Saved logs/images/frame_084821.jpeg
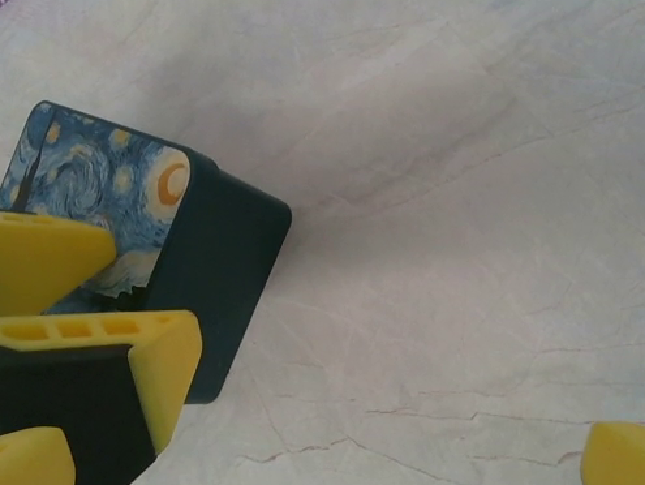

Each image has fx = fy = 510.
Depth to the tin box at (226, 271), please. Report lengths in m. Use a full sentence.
Measured from the camera, the tin box at (226, 271) is 0.256 metres away.
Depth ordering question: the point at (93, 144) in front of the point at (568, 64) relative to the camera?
no
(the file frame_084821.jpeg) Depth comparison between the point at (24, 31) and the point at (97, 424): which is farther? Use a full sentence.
Of the point at (24, 31) and the point at (97, 424), the one with the larger depth is the point at (24, 31).
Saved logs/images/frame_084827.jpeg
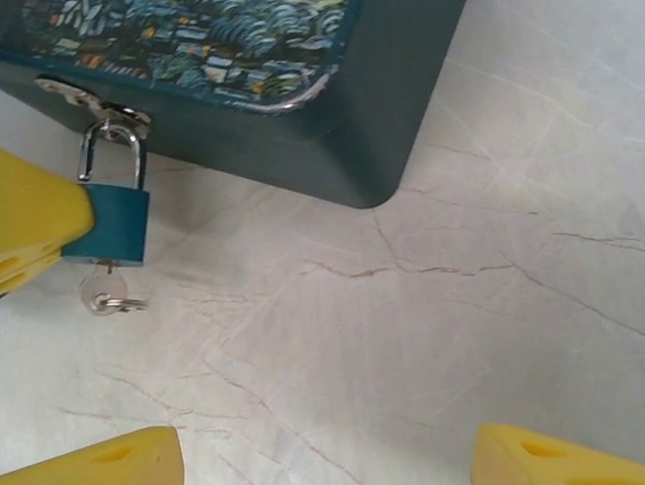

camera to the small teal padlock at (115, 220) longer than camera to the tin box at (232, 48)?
yes
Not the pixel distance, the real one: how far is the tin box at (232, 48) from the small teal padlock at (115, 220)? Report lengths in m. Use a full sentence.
The distance of the tin box at (232, 48) from the small teal padlock at (115, 220) is about 0.072 metres.
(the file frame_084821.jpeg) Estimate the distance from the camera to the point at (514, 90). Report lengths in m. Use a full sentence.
The distance between the camera and the point at (514, 90) comes out to 0.235 metres.
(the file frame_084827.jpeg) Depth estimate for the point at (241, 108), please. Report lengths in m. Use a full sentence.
The point at (241, 108) sits 0.115 metres from the camera.
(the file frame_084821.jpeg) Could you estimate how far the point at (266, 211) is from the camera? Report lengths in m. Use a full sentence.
The estimated depth of the point at (266, 211) from the camera is 0.267 metres.
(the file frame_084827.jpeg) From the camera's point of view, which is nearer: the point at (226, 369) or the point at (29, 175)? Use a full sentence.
Looking at the point at (226, 369) and the point at (29, 175), the camera sits closer to the point at (29, 175).
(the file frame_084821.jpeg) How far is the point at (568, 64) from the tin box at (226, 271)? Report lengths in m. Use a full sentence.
A string stretched from the point at (568, 64) to the tin box at (226, 271) would measure 0.183 metres.
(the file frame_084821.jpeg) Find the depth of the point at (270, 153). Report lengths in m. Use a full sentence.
The image puts the point at (270, 153) at a depth of 0.307 metres.
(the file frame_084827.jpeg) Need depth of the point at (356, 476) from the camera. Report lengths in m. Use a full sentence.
The point at (356, 476) sits 0.157 metres from the camera.
